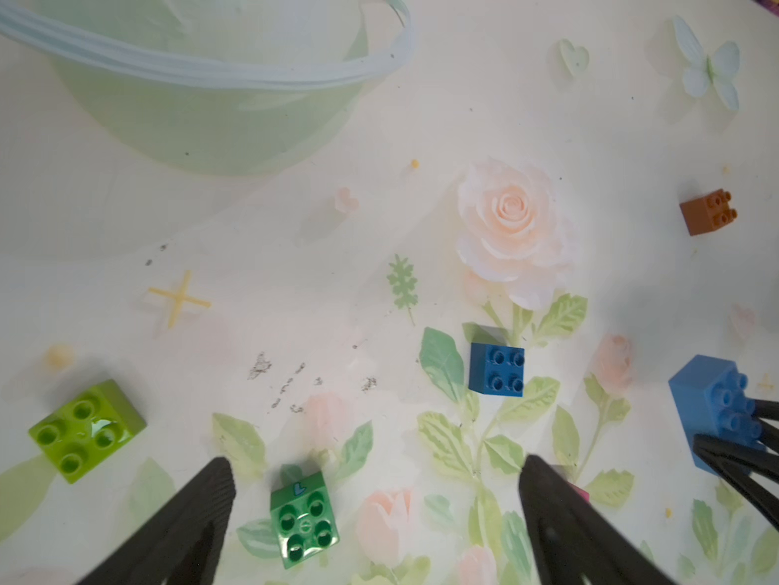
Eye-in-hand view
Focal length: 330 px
(1) Reading the picture upward from its lower edge, which comes last, the lime brick at x=86, y=429 or the green brick at x=306, y=521?
Solution: The lime brick.
(2) In the picture, if the green brick at x=306, y=521 slid a little to the left, would the sideways gap between the green brick at x=306, y=521 and the brown brick at x=709, y=212 widen?
Solution: Yes.
(3) Suppose the brown brick at x=709, y=212 is centered in the frame; which way should the camera turn to center the lime brick at x=86, y=429 instead, left or right?
Solution: Left.
(4) From the camera's view, which side of the green brick at x=306, y=521 should I push, right or left, to slide it toward the lime brick at x=86, y=429?
Solution: Right.
